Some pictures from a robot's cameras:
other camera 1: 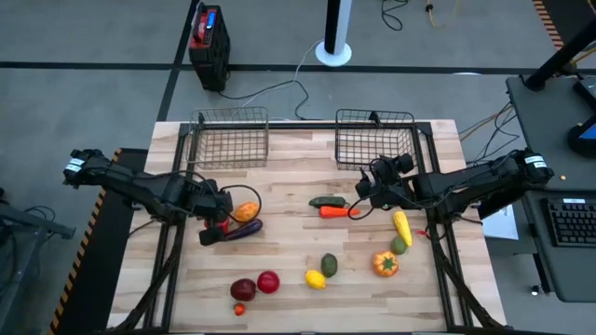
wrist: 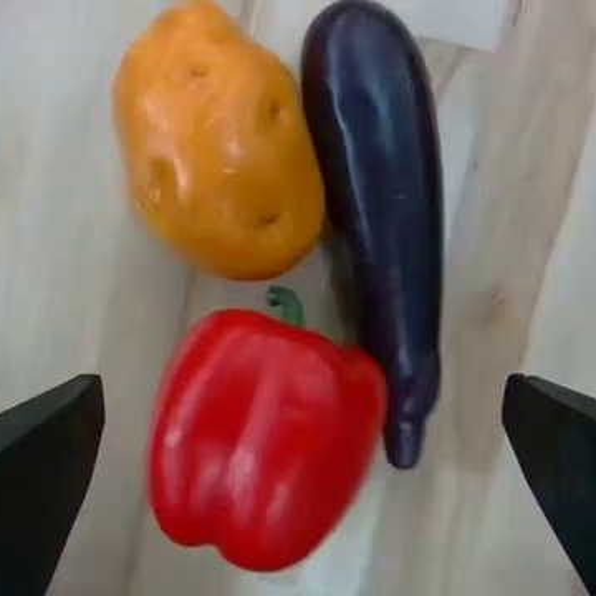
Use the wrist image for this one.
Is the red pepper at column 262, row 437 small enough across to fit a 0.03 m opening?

no

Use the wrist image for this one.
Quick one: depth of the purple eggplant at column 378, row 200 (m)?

0.179

